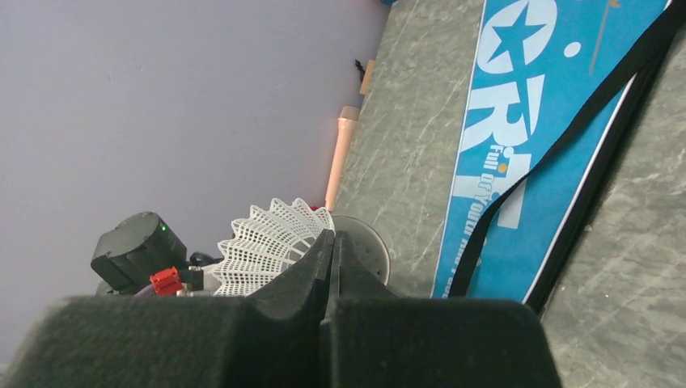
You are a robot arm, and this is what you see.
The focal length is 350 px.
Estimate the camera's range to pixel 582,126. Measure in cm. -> Approximately 33.1 centimetres.
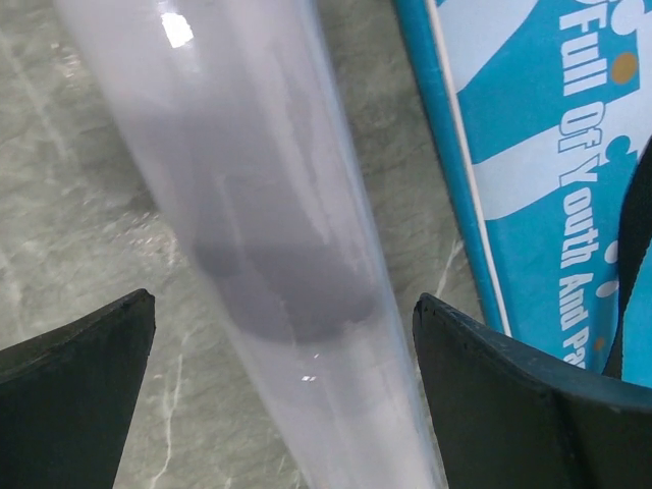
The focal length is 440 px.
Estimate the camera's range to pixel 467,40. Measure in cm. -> Approximately 16.0 centimetres.
